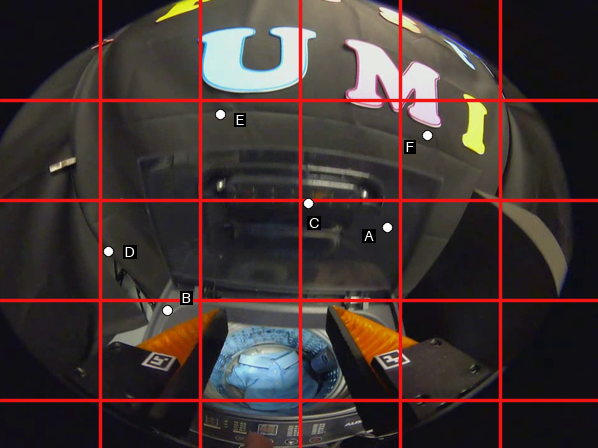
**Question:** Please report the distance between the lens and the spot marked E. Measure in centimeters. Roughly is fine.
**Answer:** roughly 43 cm

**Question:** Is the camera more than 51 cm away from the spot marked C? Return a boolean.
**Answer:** false

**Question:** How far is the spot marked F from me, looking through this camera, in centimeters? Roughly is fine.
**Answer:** roughly 52 cm

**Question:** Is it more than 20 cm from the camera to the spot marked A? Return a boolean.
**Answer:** true

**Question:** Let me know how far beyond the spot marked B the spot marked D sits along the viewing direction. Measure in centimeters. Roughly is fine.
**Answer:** roughly 35 cm

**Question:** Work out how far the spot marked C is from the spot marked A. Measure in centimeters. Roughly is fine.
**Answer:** roughly 11 cm

